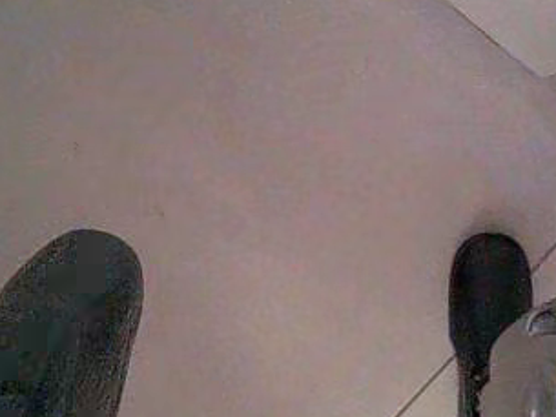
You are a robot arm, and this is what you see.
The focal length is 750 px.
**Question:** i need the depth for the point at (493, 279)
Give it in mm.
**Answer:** 592 millimetres

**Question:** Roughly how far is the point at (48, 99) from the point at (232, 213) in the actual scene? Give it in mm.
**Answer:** 187 millimetres

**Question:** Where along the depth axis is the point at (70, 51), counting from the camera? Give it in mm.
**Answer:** 647 millimetres

